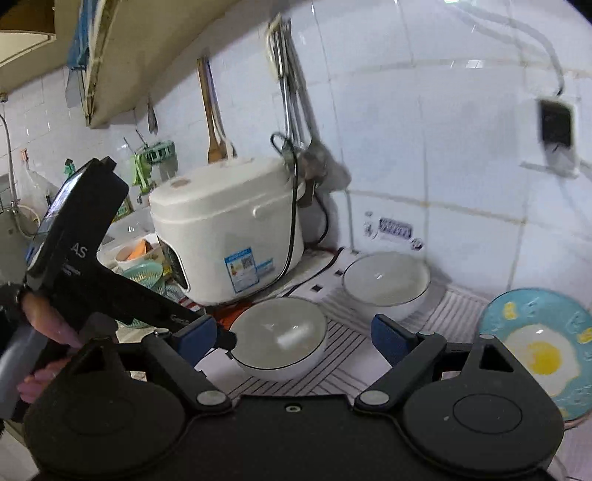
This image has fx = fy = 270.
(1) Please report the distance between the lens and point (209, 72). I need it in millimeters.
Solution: That's 563mm.
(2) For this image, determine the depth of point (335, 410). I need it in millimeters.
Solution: About 53mm from the camera.
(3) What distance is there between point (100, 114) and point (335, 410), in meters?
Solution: My estimate is 1.483m.
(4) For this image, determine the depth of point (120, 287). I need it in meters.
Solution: Maybe 0.158m.
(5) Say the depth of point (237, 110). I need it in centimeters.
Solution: The depth is 56.9cm.
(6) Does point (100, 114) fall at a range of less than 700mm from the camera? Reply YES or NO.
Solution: NO.
